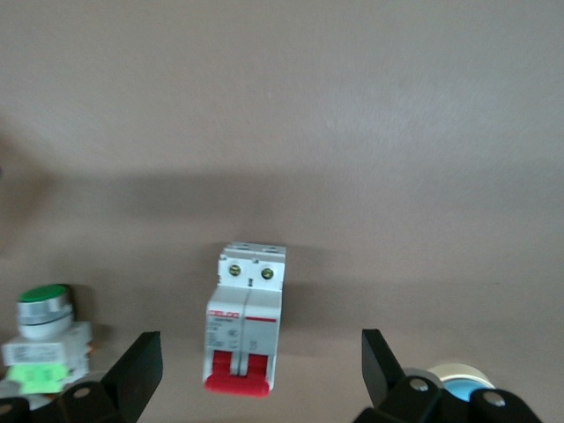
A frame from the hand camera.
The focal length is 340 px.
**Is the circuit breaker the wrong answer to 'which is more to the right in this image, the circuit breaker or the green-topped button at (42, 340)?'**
No.

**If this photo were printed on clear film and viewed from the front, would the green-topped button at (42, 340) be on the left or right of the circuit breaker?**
Left.

